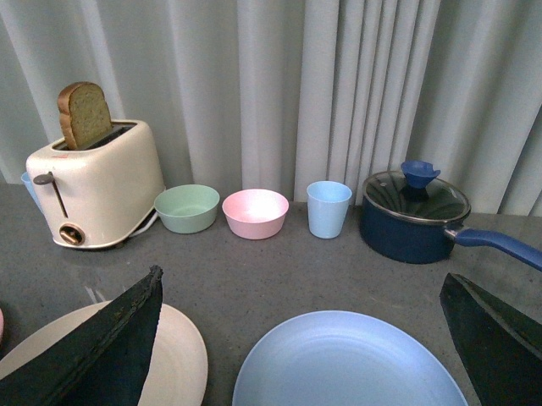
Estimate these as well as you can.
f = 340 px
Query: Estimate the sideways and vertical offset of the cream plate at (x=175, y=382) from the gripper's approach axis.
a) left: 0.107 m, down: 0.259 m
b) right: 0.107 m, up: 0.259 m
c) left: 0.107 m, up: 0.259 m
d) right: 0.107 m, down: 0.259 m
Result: a
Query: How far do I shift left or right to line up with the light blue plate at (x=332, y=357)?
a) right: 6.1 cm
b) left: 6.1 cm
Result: a
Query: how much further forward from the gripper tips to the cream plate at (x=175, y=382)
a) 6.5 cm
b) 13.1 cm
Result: b
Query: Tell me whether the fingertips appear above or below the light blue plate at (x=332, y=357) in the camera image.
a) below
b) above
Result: b
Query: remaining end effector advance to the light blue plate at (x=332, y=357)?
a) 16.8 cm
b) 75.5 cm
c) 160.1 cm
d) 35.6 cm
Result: a
